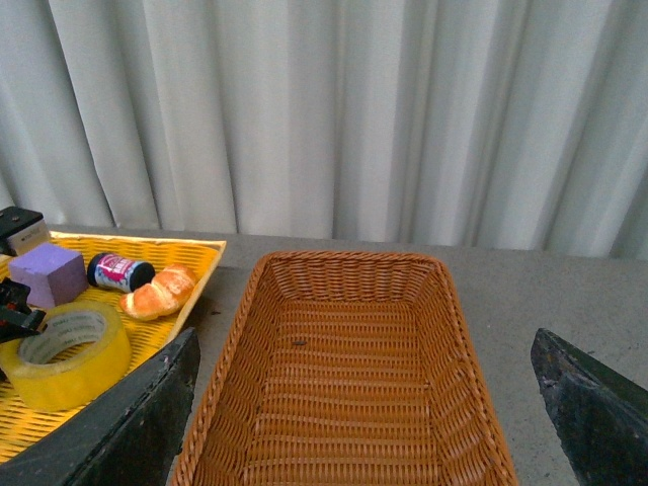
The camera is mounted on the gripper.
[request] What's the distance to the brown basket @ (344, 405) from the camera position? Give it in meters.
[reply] 0.395 m
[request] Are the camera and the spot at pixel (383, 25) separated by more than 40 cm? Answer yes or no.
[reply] Yes
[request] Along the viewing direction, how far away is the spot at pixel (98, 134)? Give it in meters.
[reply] 0.621 m
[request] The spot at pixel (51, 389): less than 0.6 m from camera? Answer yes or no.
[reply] Yes
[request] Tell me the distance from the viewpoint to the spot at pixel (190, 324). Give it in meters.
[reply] 0.514 m
